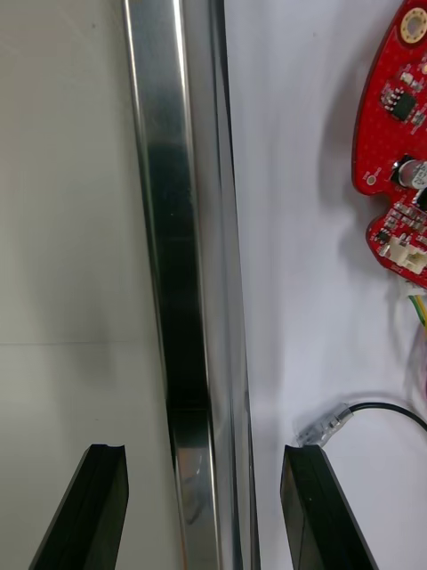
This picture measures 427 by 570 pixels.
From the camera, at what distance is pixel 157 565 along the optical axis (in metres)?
0.150

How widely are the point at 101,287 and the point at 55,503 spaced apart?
96 mm

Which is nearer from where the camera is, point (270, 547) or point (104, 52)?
point (104, 52)

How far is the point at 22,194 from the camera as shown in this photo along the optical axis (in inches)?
3.97

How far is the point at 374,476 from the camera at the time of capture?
0.429ft

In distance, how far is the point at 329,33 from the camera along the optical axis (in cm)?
8.4

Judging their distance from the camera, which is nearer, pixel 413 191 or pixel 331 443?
pixel 413 191

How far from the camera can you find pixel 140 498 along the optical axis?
5.44 inches

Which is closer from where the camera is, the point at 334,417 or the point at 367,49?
the point at 367,49

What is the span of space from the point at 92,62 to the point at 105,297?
6.5 cm

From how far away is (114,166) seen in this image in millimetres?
98

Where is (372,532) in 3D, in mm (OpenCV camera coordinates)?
(67, 100, 140)

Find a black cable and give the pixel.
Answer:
(382, 407)

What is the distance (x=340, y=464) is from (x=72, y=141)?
0.462 feet

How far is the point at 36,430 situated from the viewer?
0.128 meters

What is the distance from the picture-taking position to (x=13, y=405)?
0.124m

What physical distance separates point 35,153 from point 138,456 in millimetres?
109

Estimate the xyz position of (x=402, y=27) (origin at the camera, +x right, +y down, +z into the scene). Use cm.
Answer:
(4.1, -5.3, 7.2)
